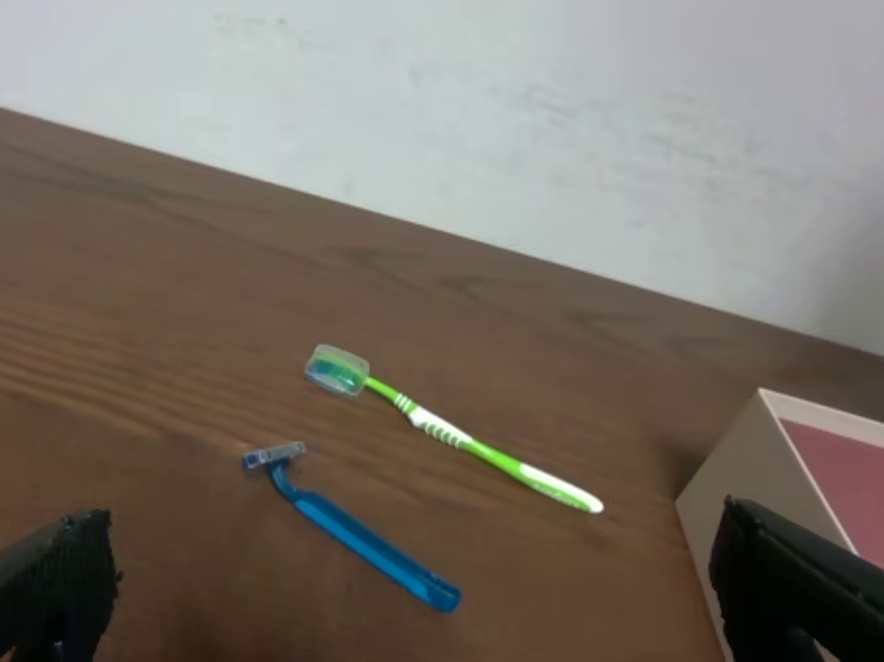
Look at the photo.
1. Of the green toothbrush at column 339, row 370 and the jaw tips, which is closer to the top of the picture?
the green toothbrush at column 339, row 370
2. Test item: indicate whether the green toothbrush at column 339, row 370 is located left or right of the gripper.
left
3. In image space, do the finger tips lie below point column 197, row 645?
no
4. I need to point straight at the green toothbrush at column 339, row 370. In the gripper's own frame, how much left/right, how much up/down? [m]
0.036 to the left, 0.123 down
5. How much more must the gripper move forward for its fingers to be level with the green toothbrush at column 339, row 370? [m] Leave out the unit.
0.252
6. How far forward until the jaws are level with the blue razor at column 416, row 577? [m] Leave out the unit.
0.128
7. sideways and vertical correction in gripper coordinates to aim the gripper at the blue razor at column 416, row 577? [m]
0.008 to the right, 0.154 down
